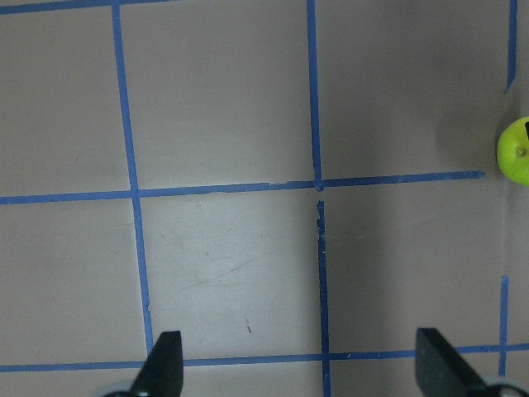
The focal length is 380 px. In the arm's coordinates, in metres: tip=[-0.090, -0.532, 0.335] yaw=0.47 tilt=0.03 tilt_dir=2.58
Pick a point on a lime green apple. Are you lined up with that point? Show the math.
Lime green apple: pixel (513, 144)
Going straight down, the gripper lands at: (282, 220)
Offset right in the picture ~ 0.269 m
Offset up in the picture ~ 0.091 m
Picture right, in the arm's axes = (cos(yaw), sin(yaw)) = (cos(0.47), sin(0.47)) = (0.892, 0.453)
Picture up, in the arm's axes = (-sin(yaw), cos(yaw)) = (-0.453, 0.892)
Move = offset right * picture right + offset up * picture up = 0.269 * (0.892, 0.453) + 0.091 * (-0.453, 0.892) = (0.199, 0.203) m
New position = tip + move = (-0.090, -0.532) + (0.199, 0.203) = (0.109, -0.329) m
Distance to move = sqrt(0.199**2 + 0.203**2) = 0.284 m
Lined up (within 0.02 m)? 0.284 >= 0.02, so no
